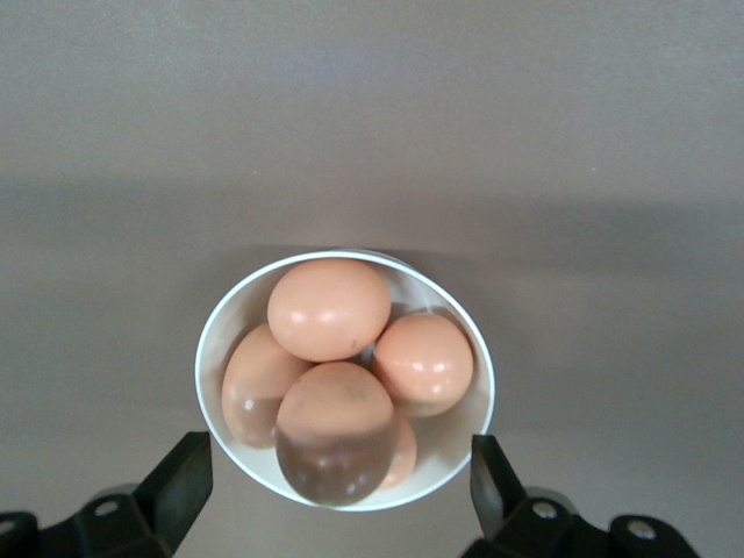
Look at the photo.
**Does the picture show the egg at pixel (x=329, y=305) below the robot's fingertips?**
No.

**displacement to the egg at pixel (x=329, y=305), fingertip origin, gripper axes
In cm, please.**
Left by 0.5 cm, up by 5.1 cm, forward by 0.5 cm.

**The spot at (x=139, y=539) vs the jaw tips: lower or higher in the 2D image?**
Lower.

